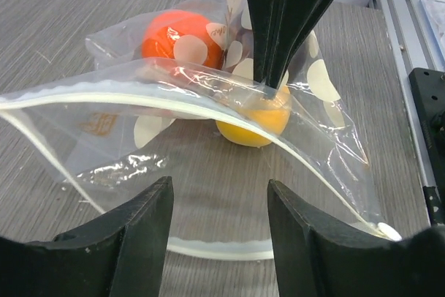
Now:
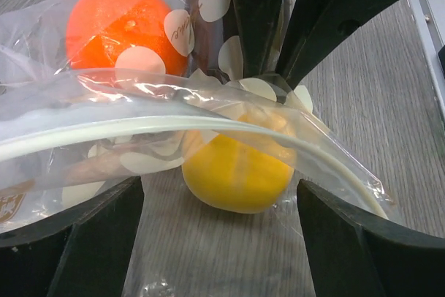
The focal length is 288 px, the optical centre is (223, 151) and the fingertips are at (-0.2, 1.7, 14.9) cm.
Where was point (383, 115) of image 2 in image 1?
[365, 120]
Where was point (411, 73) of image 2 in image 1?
[387, 90]
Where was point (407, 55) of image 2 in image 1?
[384, 76]
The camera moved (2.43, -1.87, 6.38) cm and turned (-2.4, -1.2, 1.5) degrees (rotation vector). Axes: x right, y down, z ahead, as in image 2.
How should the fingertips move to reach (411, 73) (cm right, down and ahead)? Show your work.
In image 1: (387, 90)
Lens distortion: small
With the camera's turn undone = (387, 90) rotated by (2.4, 1.2, -1.5) degrees = (395, 72)
Parallax in x = 395 - 411 = -16 px
Pixels from centre = 395 - 223 = 172 px
Depth = (focal length * move right - pixels from centre * move ahead) / parallax = (288 * 2.43 - 172 * 6.38) / (-16) = (699.84 - 1097.36) / (-16) = -397.52 / (-16) = 24.8 cm
Right of the camera ~ 16.5 cm
Down from the camera ~ -6.7 cm
Offset = (right, down, depth) - fingertips = (16.5, -6.7, 24.8) - (-0.2, 1.7, 14.9) = (16.7, -8.4, 9.9) cm
Between the fingers? no
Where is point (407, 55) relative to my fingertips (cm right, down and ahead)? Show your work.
In image 1: (384, 76)
Lens distortion: small
With the camera's turn undone = (384, 76) rotated by (2.4, 1.2, -1.5) degrees = (392, 58)
Parallax in x = 392 - 407 = -15 px
Pixels from centre = 392 - 223 = 169 px
Depth = (focal length * move right - pixels from centre * move ahead) / parallax = (288 * 2.43 - 169 * 6.38) / (-15) = (699.84 - 1078.22) / (-15) = -378.38 / (-15) = 25.2 cm
Right of the camera ~ 16.3 cm
Down from the camera ~ -8.5 cm
Offset = (right, down, depth) - fingertips = (16.3, -8.5, 25.2) - (-0.2, 1.7, 14.9) = (16.5, -10.2, 10.3) cm
Between the fingers? no
